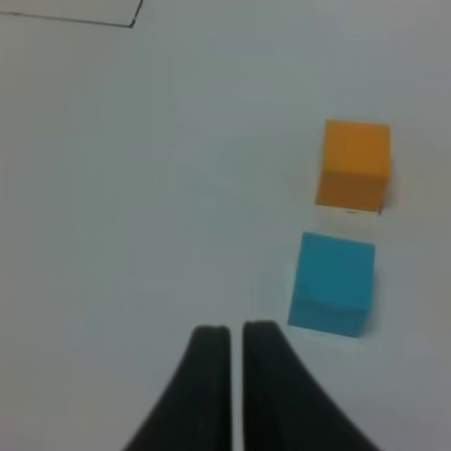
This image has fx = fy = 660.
To bring the cyan-blue block at x=333, y=287 within the gripper's grasp, should the gripper travel toward the camera image's right side? -> yes
If the goal is to get the orange cube at x=355, y=173 nearer the photo's vertical midline, should I tap its left or right side? -> right
Would nudging the camera rightward bring the orange cube at x=355, y=173 closer to the middle of the view? -> yes
